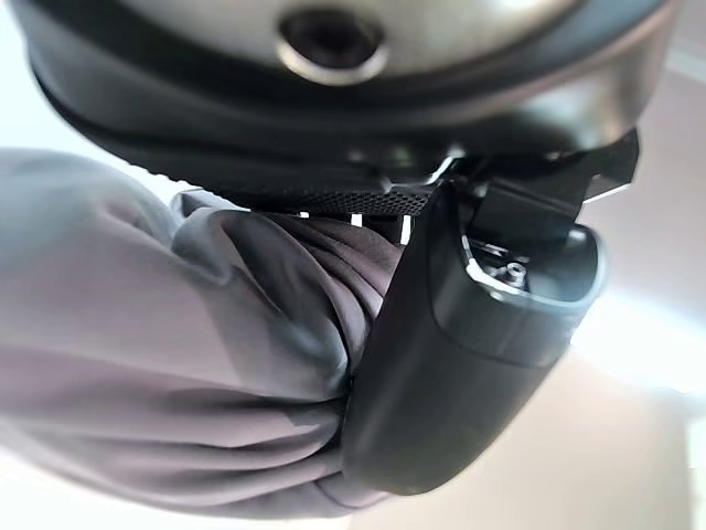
Estimate the camera's range to the point at (484, 351).
A) 0.070 metres
B) 0.043 metres
-> A)
Estimate the camera's range to the point at (276, 43).
A) 0.099 metres
B) 0.213 metres
C) 0.021 metres
D) 0.046 metres
-> D)
Estimate the camera's range to the point at (376, 400).
A) 0.049 metres
B) 0.093 metres
-> B)
Estimate the camera's range to the point at (431, 405).
A) 0.288 metres
B) 0.156 metres
C) 0.533 metres
D) 0.084 metres
-> D)
